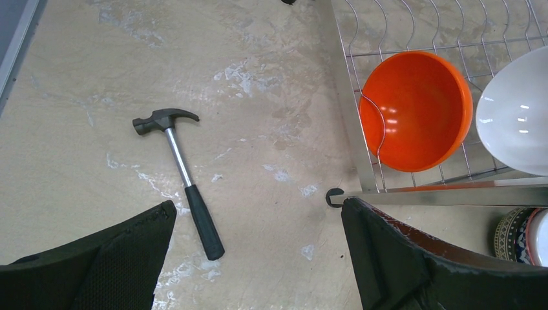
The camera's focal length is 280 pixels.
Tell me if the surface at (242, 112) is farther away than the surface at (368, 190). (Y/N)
Y
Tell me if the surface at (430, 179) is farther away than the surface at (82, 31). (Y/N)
Y
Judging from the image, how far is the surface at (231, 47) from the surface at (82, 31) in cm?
15.8 cm
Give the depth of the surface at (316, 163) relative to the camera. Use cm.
33.2 cm
